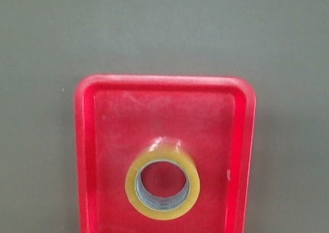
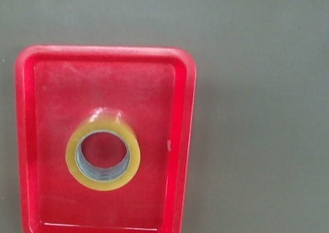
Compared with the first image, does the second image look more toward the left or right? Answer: right
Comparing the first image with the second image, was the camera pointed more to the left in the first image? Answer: yes
